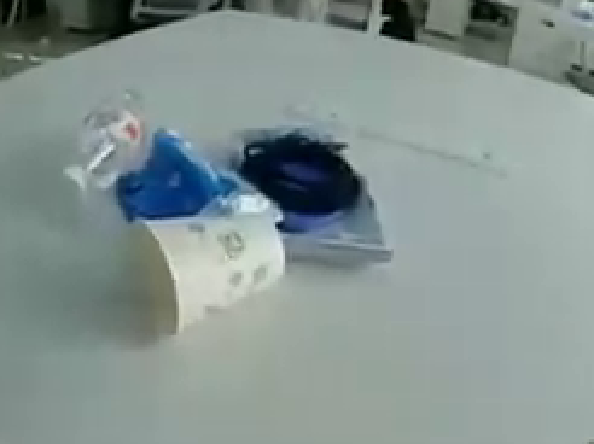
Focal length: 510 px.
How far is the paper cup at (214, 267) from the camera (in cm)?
30.8
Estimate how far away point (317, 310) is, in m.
0.339
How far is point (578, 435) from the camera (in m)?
0.256
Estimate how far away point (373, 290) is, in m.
0.361
